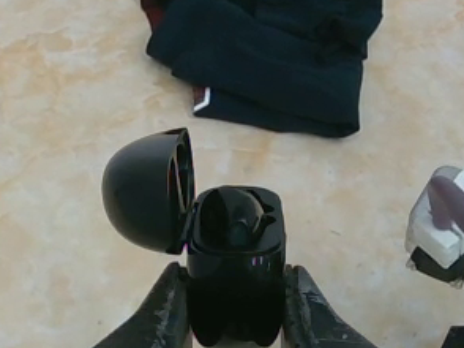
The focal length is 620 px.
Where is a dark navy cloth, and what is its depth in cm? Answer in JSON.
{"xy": [265, 11], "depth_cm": 51.9}
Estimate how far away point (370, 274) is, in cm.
43.8
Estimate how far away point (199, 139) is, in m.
0.485
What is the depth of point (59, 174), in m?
0.445
